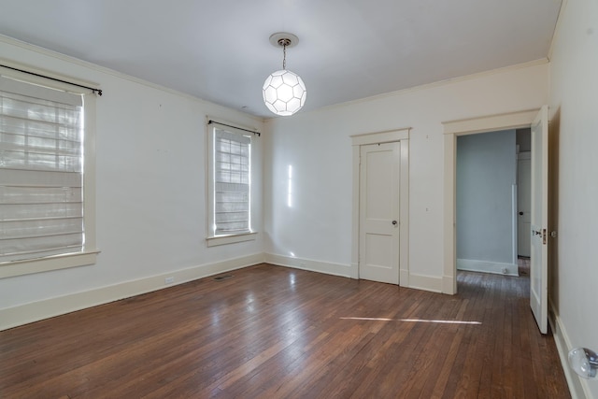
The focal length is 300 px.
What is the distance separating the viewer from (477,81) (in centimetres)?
395

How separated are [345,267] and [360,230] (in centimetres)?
71

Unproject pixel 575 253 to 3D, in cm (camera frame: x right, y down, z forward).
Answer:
(202, 40, 220)

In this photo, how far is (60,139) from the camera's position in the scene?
3406 millimetres

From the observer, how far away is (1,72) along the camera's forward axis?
3023 millimetres

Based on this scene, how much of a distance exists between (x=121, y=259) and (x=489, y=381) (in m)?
4.15

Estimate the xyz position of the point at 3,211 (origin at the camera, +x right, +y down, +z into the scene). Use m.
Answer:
(-2.99, 0.12, 3.05)

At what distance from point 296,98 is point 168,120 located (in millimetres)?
2680

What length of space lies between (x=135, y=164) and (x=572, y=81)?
4.72 meters

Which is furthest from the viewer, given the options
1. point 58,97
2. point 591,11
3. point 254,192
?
point 254,192

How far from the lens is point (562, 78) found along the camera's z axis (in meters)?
2.72

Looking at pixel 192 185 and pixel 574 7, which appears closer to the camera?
pixel 574 7

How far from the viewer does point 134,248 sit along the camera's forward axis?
410 centimetres

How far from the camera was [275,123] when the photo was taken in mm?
6031

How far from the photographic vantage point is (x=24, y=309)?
3.16 meters

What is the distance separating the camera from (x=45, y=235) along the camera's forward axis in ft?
10.9

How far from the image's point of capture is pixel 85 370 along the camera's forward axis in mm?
2326

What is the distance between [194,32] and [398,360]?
11.6 feet

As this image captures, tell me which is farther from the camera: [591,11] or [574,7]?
[574,7]

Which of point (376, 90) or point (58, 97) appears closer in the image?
point (58, 97)

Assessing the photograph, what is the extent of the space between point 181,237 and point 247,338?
7.85 ft

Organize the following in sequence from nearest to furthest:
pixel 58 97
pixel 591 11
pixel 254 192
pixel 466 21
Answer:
pixel 591 11, pixel 466 21, pixel 58 97, pixel 254 192

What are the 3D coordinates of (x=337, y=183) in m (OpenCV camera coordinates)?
(0.67, -0.28, 5.23)
